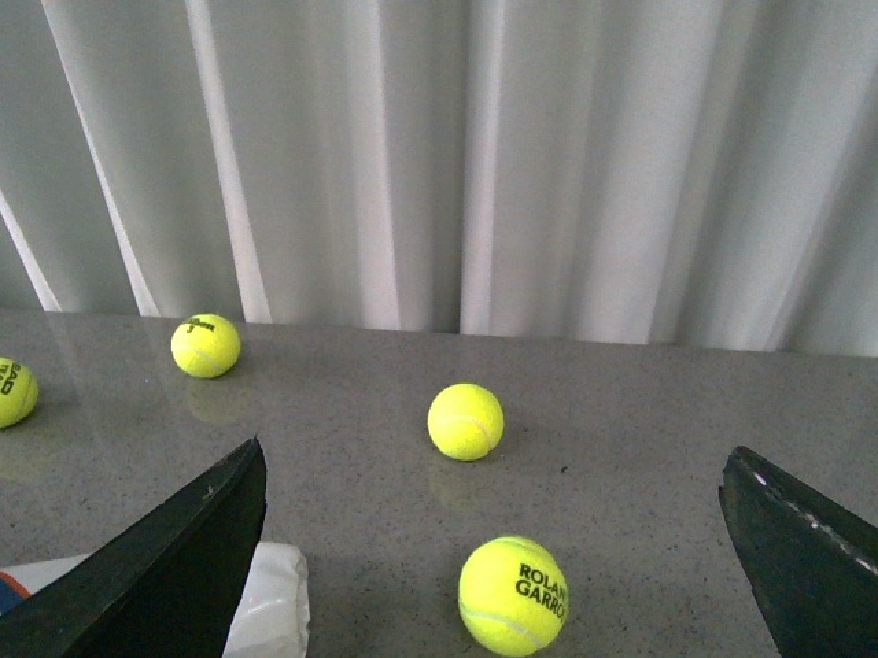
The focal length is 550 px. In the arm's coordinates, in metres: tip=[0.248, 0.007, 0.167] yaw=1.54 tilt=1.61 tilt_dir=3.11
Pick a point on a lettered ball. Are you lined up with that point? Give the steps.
Lettered ball: at (511, 594)
Where the gripper would land, going straight down: below the image
Error right in the image ≈ 0.028 m
Error up in the image ≈ 0.133 m
Image right, in the arm's axes = (cos(yaw), sin(yaw)) = (cos(1.54), sin(1.54)) = (0.031, 1.000)
Image up, in the arm's axes = (-sin(yaw), cos(yaw)) = (-1.000, 0.031)
Move = error right × image right + error up × image up = 0.028 × (0.031, 1.000) + 0.133 × (-1.000, 0.031) = (-0.132, 0.032) m
Target = tip + move = (0.248, 0.007) + (-0.132, 0.032) = (0.116, 0.039) m
Distance to move = √((-0.132)² + 0.032²) = 0.136 m
Lined up (within 0.02 m)? 0.136 ≥ 0.02, so no
